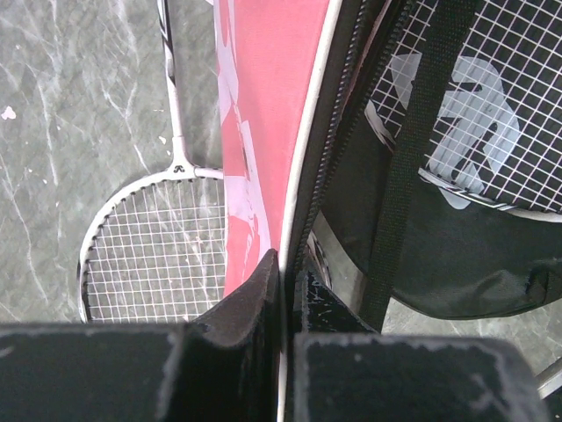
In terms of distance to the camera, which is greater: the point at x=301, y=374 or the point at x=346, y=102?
The point at x=346, y=102, by depth.
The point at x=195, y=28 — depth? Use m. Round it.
The point at x=195, y=28 sits about 0.28 metres away.
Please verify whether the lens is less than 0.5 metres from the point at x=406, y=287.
Yes.
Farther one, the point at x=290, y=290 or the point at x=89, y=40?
The point at x=89, y=40 is the more distant one.
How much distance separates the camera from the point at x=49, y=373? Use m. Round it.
About 0.03 metres from the camera.
